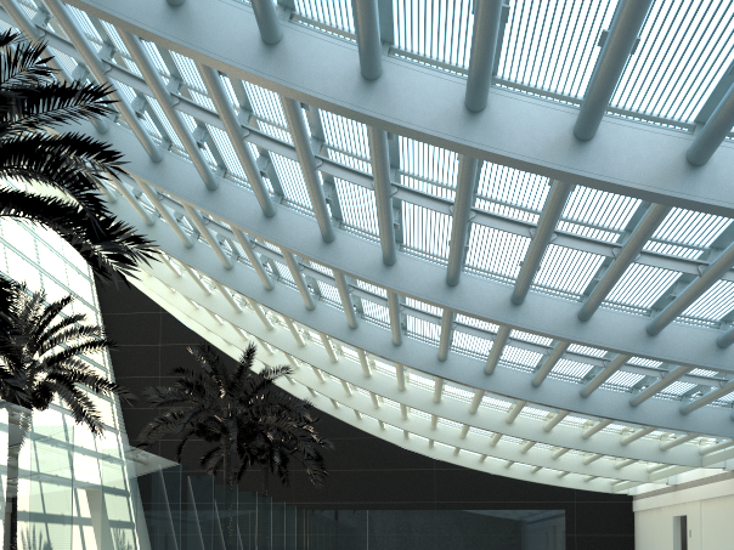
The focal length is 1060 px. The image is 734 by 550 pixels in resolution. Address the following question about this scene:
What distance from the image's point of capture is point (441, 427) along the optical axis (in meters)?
33.2

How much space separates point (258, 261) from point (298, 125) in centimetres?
850

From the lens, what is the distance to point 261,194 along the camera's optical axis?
49.3ft

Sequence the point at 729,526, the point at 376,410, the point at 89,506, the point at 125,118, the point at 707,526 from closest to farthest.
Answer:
1. the point at 89,506
2. the point at 125,118
3. the point at 729,526
4. the point at 707,526
5. the point at 376,410

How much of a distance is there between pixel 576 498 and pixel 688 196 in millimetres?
31158

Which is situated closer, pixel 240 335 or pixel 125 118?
pixel 125 118

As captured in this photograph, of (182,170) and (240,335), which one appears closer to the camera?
(182,170)

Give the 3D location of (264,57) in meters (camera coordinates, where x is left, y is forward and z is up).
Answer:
(0.92, 9.92, 1.88)

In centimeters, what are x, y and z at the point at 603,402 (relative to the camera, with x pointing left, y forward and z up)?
(-463, 2109, -250)

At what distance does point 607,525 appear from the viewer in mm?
38561

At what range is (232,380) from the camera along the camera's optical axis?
92.3ft

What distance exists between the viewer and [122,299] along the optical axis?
41.7 m

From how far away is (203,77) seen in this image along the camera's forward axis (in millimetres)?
11507

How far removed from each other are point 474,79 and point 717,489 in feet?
71.8

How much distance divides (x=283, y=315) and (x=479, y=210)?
9885 mm

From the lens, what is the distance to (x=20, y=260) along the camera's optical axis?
33005 mm

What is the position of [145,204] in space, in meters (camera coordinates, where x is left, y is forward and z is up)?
(4.69, 22.87, 1.47)

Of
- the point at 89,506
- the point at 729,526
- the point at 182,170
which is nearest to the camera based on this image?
the point at 89,506

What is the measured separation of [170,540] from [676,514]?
20.6 meters

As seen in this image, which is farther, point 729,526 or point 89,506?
point 729,526

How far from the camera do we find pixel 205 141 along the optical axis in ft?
50.4

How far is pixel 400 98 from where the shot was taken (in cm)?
976

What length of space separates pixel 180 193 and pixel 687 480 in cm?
2062
